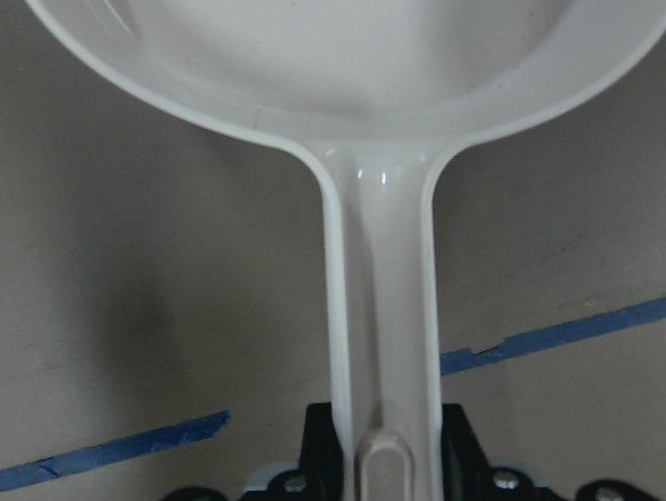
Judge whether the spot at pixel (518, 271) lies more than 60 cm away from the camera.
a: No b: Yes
a
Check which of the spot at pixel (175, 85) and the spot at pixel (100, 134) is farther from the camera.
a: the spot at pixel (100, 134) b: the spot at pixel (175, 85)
a
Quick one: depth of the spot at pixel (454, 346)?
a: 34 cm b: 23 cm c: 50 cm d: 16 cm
b
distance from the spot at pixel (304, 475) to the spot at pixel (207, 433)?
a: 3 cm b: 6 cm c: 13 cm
c
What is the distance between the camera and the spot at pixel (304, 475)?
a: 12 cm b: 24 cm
a
